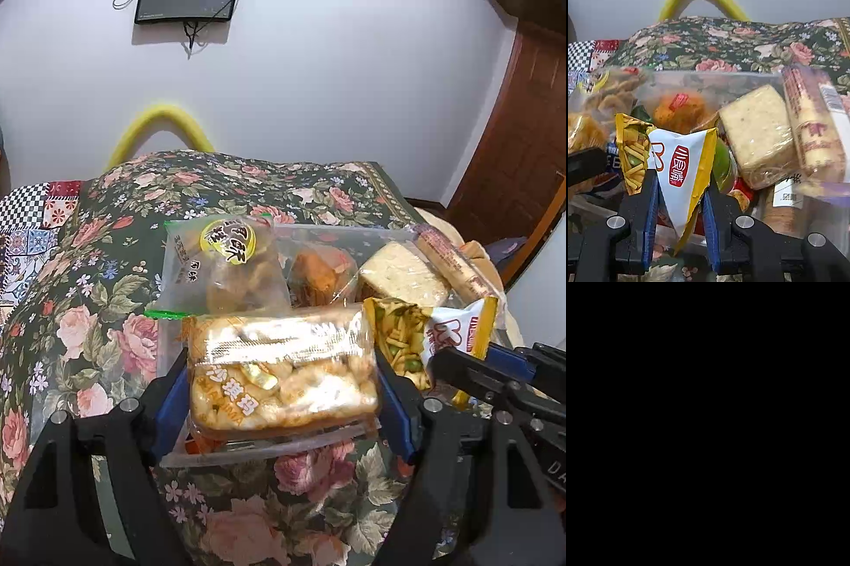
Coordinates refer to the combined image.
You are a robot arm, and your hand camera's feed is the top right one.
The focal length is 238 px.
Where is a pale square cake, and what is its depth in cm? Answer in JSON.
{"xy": [761, 142], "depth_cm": 16.0}
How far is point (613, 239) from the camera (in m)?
0.068
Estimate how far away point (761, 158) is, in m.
0.152
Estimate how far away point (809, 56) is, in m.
0.354
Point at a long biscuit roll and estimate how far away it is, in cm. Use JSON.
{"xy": [818, 131], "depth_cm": 11.7}
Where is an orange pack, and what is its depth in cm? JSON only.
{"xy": [679, 111], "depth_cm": 19.9}
